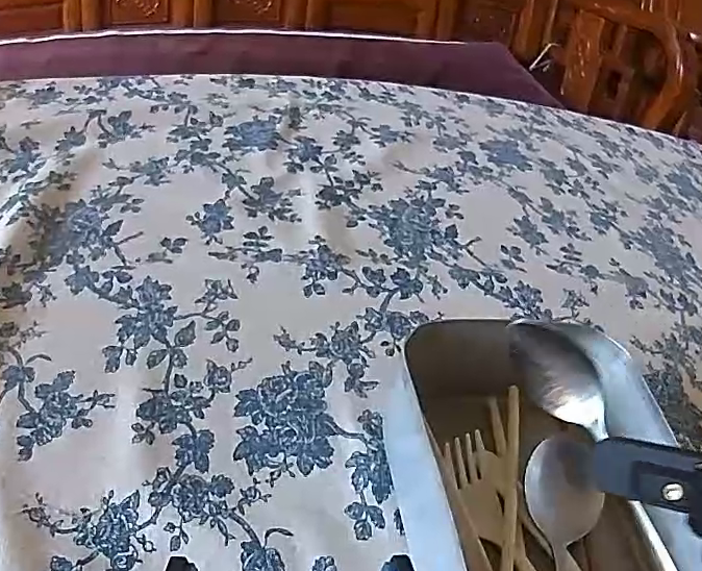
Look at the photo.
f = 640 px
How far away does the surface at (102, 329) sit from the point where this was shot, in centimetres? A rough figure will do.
33

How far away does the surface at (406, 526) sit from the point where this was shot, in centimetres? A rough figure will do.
26

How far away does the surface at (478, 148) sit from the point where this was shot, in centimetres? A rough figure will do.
59

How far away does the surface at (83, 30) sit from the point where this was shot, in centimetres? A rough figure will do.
116

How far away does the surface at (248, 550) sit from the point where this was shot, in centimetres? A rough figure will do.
24

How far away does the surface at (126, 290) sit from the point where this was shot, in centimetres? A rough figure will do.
36

